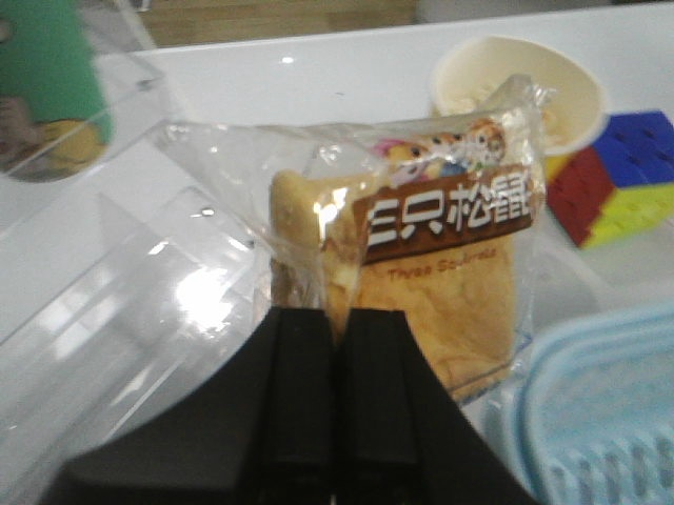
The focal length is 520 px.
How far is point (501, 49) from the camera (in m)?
0.40
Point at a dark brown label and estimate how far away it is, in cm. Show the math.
Position in the image: (443, 213)
Edge pixels: (439, 178), (452, 247)
Apparent size = sqrt((452 - 439)^2 + (247 - 178)^2) = 70 px
True size ≈ 1.8 cm
Distance from the camera = focal length * true size / apparent size = 520 * 1.8 / 70 = 13.4 cm
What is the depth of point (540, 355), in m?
0.24
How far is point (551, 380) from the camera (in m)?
0.24
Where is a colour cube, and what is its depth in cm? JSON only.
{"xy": [612, 192], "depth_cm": 43.5}
